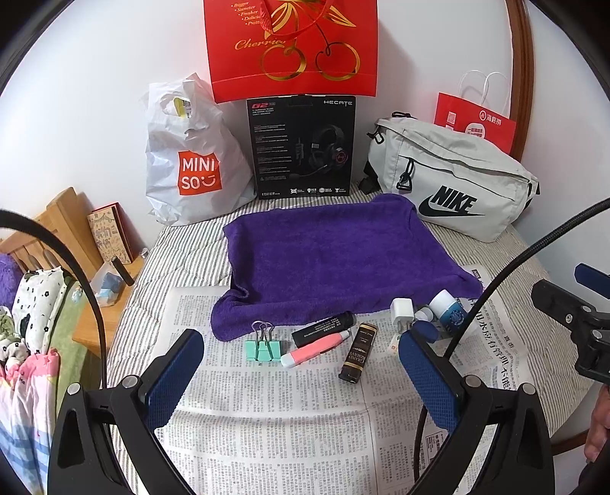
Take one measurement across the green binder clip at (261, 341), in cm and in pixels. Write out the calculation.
True span ~ 4.0 cm
Edge pixels: (245, 341), (279, 341)
Span in the image = 279 - 245 = 34 px
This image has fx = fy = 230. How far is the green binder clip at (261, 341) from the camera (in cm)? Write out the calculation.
Depth = focal length * true span / span in the image = 230 * 4.0 / 34 = 27.1 cm
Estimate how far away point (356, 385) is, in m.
0.23
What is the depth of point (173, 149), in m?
0.35
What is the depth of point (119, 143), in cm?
44.7
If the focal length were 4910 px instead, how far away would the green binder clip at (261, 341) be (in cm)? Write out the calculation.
Depth = focal length * true span / span in the image = 4910 * 4.0 / 34 = 577.6 cm
